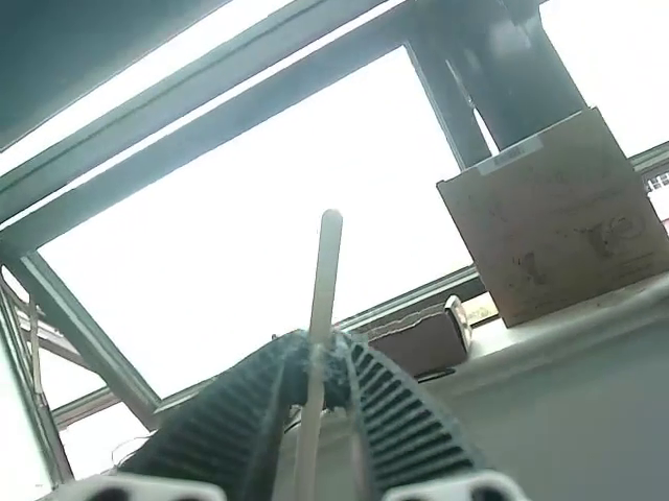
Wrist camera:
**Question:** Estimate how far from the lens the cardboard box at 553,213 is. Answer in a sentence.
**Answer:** The depth of the cardboard box at 553,213 is 20.1 inches.

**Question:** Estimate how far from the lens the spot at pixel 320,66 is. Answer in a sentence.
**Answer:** The depth of the spot at pixel 320,66 is 28.8 inches.

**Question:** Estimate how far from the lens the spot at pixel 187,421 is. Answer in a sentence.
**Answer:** The depth of the spot at pixel 187,421 is 3.5 inches.

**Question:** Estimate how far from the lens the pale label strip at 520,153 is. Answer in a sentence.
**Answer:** The depth of the pale label strip at 520,153 is 20.2 inches.

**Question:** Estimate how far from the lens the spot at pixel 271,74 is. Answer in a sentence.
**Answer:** The depth of the spot at pixel 271,74 is 29.1 inches.

